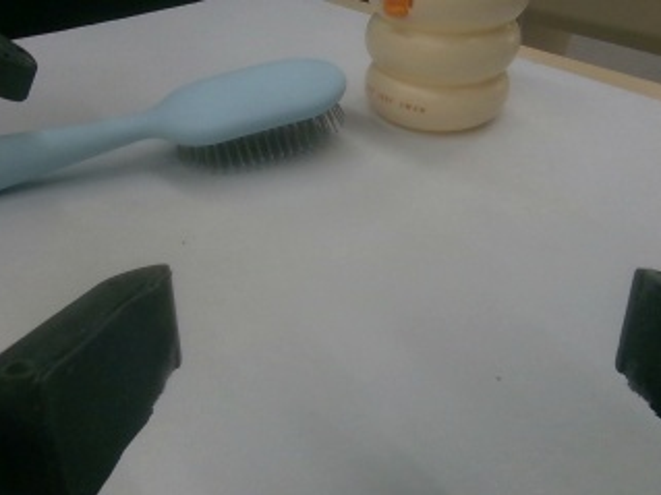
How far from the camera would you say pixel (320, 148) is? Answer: 11.8 inches.
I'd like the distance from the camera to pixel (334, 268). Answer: 8.5 inches.
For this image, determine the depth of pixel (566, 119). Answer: 12.9 inches.
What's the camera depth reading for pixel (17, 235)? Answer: 9.4 inches.
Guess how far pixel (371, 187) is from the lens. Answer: 10.5 inches.
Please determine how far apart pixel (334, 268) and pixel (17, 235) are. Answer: 6.5 inches.
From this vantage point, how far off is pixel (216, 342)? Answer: 7.3 inches.
